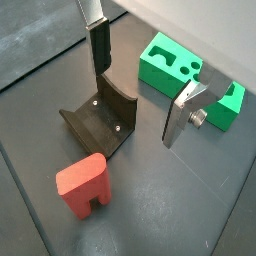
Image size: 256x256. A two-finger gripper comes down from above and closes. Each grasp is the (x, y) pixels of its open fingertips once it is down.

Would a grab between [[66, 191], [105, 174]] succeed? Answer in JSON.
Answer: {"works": false, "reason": "too_narrow"}

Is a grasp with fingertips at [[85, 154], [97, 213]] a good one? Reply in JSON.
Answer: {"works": true}

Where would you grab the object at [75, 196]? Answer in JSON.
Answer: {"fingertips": [[55, 199], [115, 168]]}

